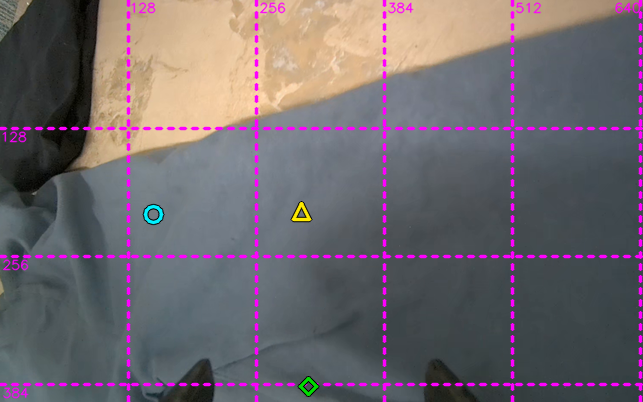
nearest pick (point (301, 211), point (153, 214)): point (301, 211)
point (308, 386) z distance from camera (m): 0.140
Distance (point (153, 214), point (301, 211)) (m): 0.126
